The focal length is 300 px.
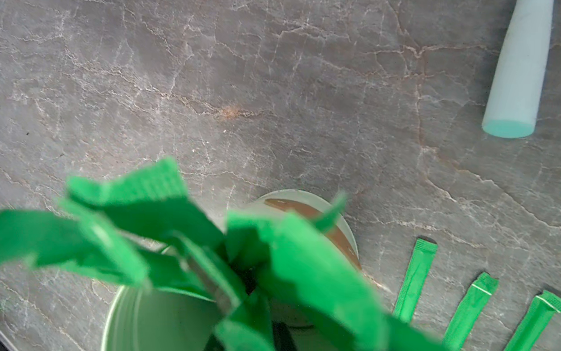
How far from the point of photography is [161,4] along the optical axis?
0.268m

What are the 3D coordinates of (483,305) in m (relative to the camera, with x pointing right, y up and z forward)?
(0.139, -0.084, 0.227)

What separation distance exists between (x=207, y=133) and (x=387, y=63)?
0.154 metres

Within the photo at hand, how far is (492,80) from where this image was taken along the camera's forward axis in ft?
0.743

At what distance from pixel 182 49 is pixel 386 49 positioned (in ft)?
0.565

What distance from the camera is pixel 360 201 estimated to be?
0.244 metres

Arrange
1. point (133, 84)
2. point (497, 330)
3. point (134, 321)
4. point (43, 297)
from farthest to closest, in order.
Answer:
point (43, 297)
point (133, 84)
point (497, 330)
point (134, 321)

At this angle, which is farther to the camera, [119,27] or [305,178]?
[119,27]

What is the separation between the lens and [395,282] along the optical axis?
9.48 inches

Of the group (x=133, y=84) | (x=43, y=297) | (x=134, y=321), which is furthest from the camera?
(x=43, y=297)

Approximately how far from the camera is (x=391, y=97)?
0.779 ft

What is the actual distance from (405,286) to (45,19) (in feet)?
1.371

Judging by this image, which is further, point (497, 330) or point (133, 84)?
point (133, 84)

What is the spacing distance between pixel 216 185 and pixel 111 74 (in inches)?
5.91

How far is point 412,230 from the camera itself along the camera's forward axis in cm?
23.8

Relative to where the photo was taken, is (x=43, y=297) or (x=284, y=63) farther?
(x=43, y=297)

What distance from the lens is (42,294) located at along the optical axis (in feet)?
0.995

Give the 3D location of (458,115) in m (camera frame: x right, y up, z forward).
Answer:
(0.125, 0.040, 0.231)

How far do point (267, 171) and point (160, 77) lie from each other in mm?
132

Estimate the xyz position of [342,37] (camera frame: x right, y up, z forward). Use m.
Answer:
(0.047, 0.101, 0.242)

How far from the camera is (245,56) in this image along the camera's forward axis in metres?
0.256

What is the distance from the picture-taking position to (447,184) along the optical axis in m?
0.233

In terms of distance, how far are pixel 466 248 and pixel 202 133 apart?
22.1 centimetres
